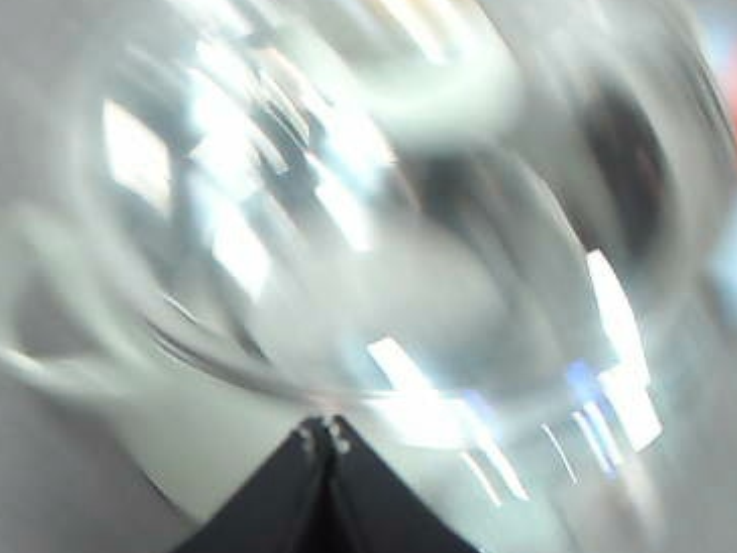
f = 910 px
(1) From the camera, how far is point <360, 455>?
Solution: 11.5 centimeters.
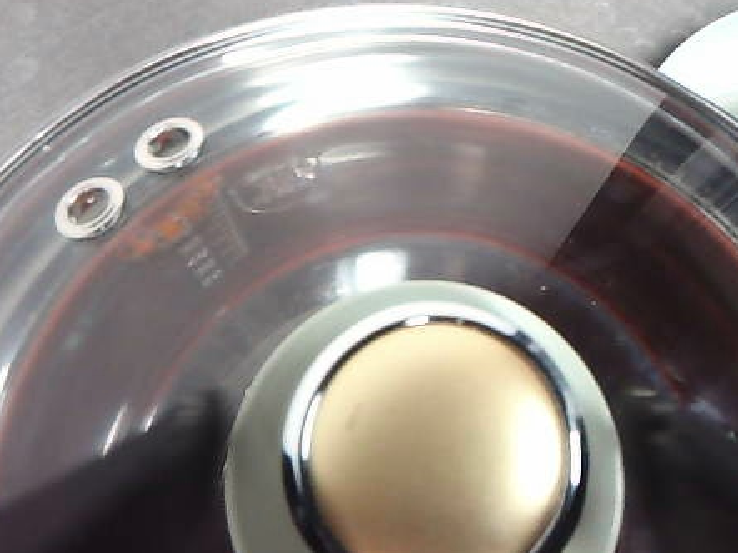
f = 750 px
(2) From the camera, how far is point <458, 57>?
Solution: 19.2 centimeters.
